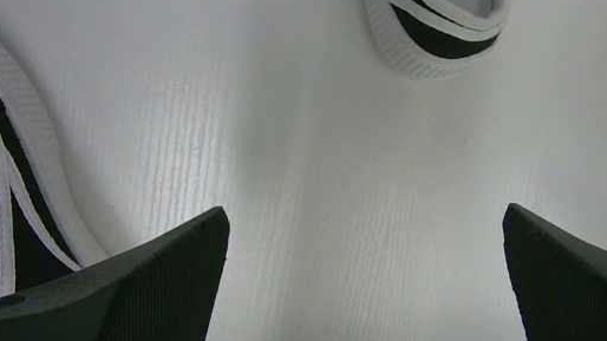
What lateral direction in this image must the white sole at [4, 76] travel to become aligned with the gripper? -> right
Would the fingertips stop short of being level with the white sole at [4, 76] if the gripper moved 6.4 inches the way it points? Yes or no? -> no
